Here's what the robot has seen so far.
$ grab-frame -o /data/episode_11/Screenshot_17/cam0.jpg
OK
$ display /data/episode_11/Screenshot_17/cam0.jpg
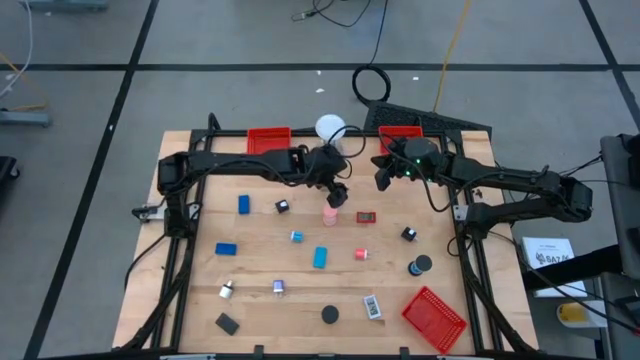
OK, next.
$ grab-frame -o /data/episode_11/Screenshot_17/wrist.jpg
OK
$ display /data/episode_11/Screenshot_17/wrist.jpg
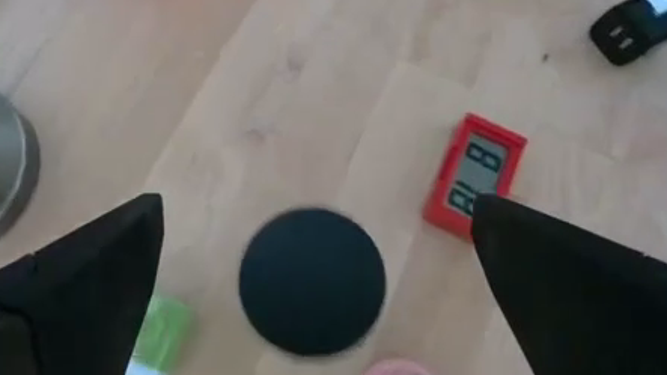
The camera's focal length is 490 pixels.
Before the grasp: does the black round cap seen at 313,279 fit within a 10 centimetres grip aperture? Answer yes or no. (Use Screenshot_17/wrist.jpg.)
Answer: Yes.
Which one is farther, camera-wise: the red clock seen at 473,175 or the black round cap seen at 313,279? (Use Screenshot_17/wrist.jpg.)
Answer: red clock
